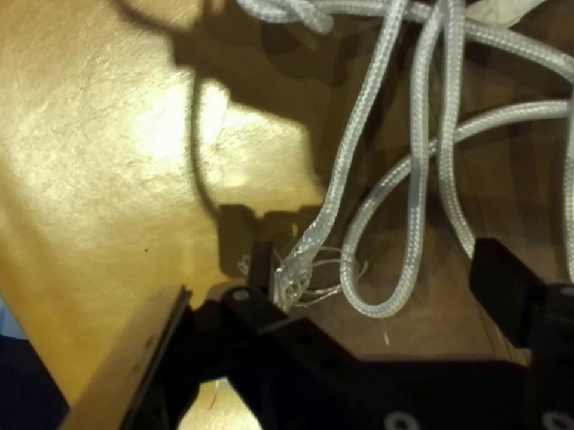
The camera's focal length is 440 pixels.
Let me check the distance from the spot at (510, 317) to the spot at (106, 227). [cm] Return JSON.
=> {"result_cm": 16.4}
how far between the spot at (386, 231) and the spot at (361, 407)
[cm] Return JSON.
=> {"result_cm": 11.4}
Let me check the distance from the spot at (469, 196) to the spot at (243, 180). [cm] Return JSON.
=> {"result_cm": 9.1}
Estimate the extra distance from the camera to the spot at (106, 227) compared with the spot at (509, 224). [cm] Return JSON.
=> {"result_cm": 2.7}
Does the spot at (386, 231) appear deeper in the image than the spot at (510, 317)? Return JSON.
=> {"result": true}
